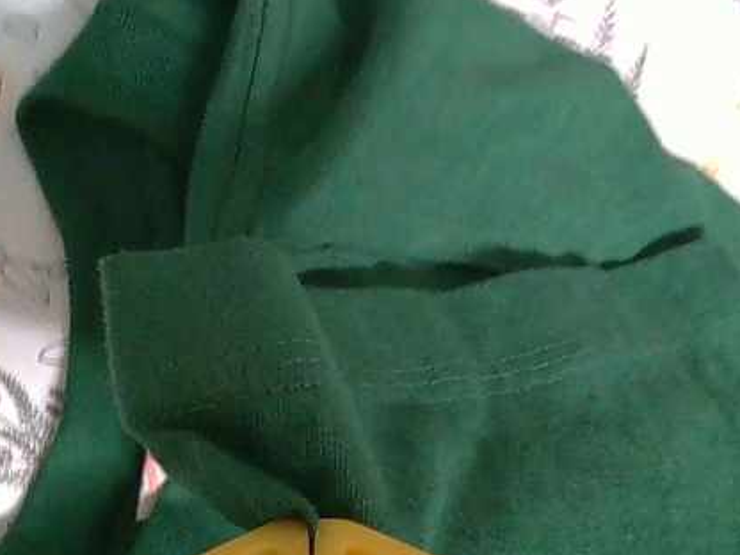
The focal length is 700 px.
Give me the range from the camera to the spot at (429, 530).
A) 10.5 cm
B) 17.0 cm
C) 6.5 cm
B) 17.0 cm
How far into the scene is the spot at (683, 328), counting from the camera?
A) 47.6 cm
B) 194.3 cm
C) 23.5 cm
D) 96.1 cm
C) 23.5 cm
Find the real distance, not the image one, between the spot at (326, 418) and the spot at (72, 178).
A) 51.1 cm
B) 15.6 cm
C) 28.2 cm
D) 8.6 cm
D) 8.6 cm
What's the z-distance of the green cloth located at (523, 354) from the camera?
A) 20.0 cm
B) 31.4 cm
A) 20.0 cm
